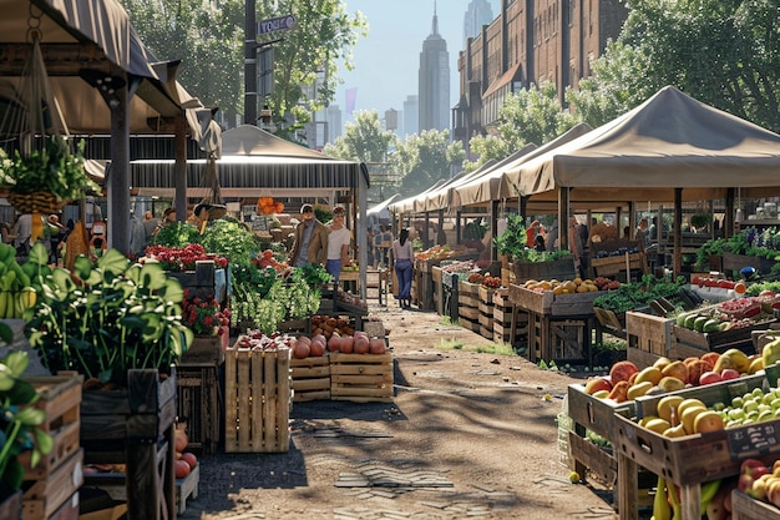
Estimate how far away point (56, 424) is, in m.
4.016
